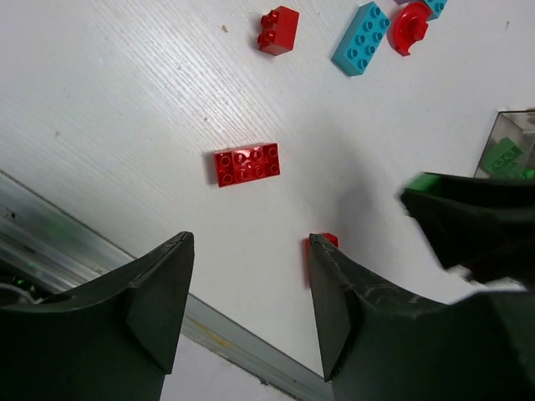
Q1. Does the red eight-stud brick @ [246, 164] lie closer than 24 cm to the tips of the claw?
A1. yep

